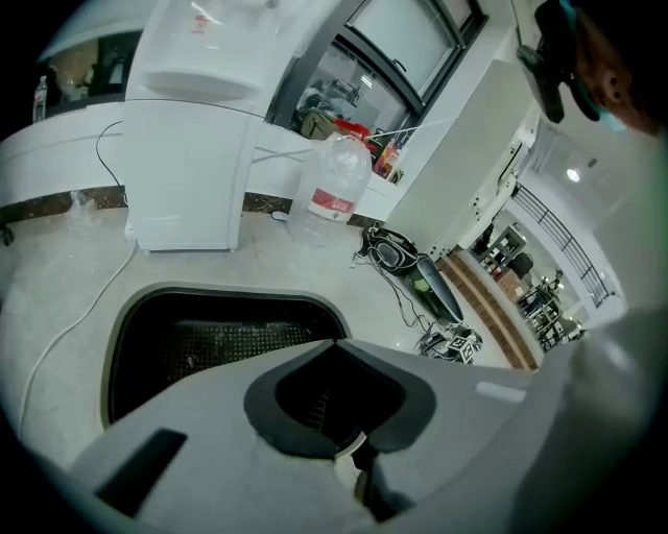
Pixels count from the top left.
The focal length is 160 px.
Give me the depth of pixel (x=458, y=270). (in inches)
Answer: 57.6 inches
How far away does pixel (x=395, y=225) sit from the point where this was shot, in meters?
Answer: 1.190 meters
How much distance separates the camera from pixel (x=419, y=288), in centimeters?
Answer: 76.1 centimeters
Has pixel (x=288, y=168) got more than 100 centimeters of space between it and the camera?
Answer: No
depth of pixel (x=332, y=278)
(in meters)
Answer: 0.608 meters
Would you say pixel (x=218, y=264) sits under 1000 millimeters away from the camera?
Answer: Yes
